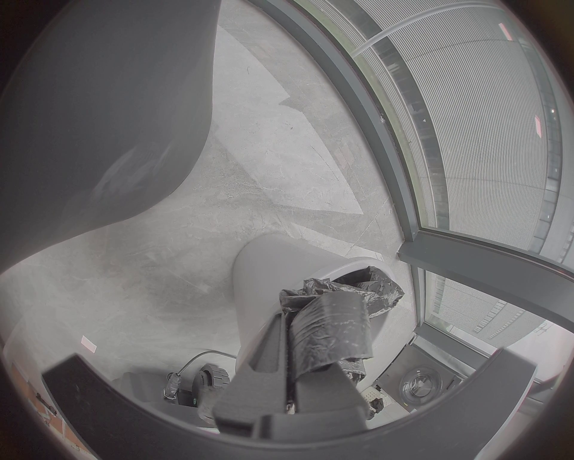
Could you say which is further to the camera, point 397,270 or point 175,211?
point 397,270

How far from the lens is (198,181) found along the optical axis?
10.30 inches

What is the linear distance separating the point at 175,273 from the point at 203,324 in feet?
0.500

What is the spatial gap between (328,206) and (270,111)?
0.253 metres

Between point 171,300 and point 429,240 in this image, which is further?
point 429,240

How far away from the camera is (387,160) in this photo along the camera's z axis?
0.369 meters

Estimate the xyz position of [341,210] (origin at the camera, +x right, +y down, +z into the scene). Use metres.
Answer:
(0.143, -0.055, 0.392)

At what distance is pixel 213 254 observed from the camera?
11.86 inches

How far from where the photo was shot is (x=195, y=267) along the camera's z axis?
11.51 inches

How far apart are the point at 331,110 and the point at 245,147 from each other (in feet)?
0.768

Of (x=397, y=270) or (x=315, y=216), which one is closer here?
(x=315, y=216)

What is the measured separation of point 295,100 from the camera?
28.1 cm

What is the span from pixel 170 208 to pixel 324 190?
0.334 meters

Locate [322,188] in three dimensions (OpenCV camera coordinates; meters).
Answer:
(0.084, -0.103, 0.356)

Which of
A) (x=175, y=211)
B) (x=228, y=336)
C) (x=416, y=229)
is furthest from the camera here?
(x=416, y=229)

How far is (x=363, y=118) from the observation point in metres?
0.325

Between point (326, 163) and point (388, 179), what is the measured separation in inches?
9.15

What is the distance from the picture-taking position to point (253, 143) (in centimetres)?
28.0

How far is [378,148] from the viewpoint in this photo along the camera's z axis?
36.3 centimetres

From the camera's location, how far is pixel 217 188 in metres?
0.277

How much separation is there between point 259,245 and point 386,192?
43.1 centimetres

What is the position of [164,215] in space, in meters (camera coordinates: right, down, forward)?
(-0.235, -0.032, 0.251)

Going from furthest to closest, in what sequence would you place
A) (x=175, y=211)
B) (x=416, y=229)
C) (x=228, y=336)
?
(x=416, y=229) > (x=228, y=336) > (x=175, y=211)
